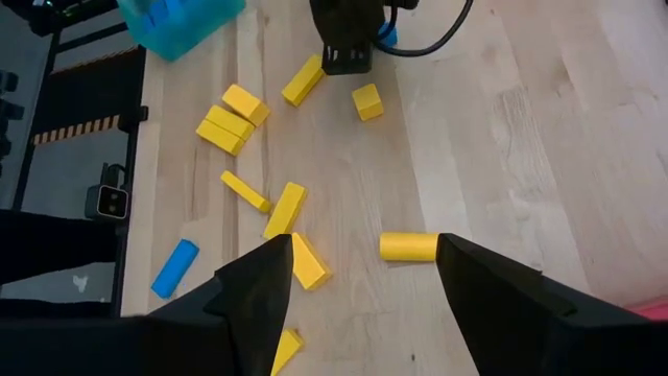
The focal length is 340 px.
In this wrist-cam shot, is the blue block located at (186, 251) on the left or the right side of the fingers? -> Left.
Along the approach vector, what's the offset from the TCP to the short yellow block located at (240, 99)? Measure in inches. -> 15.1 in.
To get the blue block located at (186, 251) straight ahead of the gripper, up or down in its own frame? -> Down.
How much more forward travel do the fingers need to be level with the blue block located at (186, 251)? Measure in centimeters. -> 28.8 cm.
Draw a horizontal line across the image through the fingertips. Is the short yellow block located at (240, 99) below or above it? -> Above.
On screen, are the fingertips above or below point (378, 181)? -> Below.
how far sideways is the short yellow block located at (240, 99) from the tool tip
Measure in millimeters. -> Left by 142 mm.
